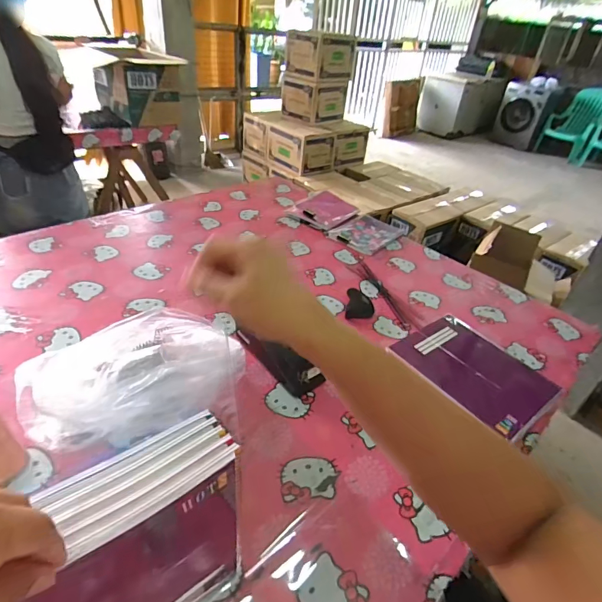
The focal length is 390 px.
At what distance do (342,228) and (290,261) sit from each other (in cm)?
25.4

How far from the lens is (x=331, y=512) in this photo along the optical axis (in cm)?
55.1

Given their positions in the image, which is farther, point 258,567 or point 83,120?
point 83,120

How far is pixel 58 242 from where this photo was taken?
1027 millimetres

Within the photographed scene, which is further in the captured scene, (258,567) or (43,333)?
(43,333)

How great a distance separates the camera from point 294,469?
1.950 ft

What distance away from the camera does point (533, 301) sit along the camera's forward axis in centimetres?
100.4

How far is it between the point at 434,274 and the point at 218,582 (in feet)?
2.913

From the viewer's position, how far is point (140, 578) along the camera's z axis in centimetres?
46.5

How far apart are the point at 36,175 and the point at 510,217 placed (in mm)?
2588

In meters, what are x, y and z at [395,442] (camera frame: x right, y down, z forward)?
(0.070, 0.105, 0.289)

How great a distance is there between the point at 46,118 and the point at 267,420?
5.047ft

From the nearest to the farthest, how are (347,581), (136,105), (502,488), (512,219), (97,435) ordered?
(502,488)
(347,581)
(97,435)
(136,105)
(512,219)

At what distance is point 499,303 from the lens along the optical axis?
3.260 ft

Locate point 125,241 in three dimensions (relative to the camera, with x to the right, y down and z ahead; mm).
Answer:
(-489, -167, 1087)

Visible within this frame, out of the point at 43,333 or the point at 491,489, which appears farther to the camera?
the point at 43,333

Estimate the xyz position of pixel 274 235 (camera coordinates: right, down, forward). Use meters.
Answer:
(-0.081, -0.198, 1.172)

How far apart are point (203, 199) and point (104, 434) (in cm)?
93.8

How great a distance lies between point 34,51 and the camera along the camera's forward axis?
138.5cm

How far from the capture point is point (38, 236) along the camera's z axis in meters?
1.060

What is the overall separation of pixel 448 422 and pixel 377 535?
1.129 feet

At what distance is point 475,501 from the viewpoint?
27.7cm

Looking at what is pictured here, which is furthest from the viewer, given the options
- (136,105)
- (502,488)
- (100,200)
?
(100,200)
